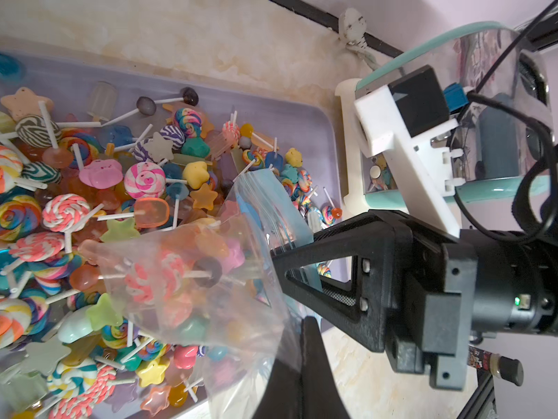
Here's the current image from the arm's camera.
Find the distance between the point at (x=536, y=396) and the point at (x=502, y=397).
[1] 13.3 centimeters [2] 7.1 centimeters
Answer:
[2] 7.1 centimeters
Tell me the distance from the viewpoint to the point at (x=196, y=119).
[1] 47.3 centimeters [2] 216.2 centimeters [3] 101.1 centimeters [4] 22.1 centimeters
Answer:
[4] 22.1 centimeters
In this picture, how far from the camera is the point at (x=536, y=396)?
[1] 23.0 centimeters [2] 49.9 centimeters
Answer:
[2] 49.9 centimeters
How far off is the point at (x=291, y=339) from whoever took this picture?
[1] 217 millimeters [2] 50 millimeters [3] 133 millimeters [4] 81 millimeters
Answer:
[4] 81 millimeters
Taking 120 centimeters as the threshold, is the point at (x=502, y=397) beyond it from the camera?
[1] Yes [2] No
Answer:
[2] No
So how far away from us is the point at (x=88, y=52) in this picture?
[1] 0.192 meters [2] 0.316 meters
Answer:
[1] 0.192 meters
